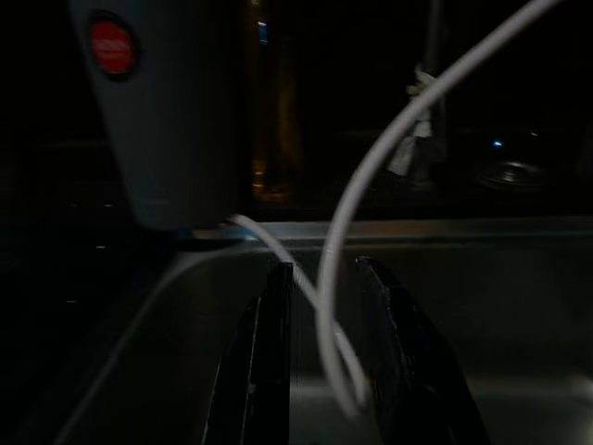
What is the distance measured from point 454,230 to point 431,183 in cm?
6.1

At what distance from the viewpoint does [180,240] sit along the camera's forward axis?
0.382m

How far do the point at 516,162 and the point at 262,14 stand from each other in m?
0.317

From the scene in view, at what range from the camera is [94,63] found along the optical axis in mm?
291

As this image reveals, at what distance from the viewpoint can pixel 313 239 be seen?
0.386 m

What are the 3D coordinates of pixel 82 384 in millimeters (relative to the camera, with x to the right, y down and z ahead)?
(-133, 105, 232)

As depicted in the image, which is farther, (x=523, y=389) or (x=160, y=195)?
(x=523, y=389)

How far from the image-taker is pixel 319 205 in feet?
1.334

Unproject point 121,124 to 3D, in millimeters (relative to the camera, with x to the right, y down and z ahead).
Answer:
(-146, -76, 313)

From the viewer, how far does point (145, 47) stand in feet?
0.912

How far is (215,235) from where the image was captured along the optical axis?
0.387 meters

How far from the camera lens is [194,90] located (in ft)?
1.000

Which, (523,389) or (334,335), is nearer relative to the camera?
(334,335)

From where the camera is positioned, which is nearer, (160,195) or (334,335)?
(334,335)

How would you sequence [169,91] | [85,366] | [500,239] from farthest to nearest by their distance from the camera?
1. [500,239]
2. [169,91]
3. [85,366]

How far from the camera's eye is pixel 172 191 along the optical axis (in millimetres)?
336

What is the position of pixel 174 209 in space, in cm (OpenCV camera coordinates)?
(-11.2, -0.6, 34.4)

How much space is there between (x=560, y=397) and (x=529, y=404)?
0.111 feet

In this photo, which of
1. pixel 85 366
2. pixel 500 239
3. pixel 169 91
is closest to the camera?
pixel 85 366

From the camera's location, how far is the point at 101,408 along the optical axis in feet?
0.786

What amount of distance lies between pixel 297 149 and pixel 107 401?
27.9 centimetres

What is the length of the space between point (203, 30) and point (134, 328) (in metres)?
0.238

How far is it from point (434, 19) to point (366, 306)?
332 millimetres
